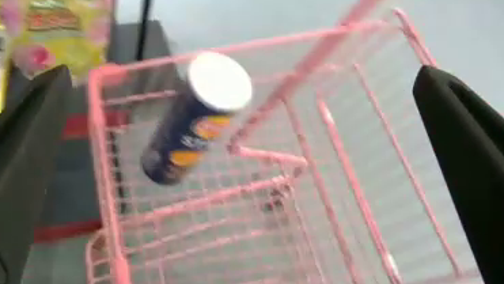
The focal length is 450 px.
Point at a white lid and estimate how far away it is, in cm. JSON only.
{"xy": [218, 78], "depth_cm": 45.0}
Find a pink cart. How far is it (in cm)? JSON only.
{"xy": [284, 258], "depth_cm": 113.8}
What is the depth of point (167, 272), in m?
1.067
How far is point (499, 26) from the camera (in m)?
1.950
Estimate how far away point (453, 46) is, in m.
1.809
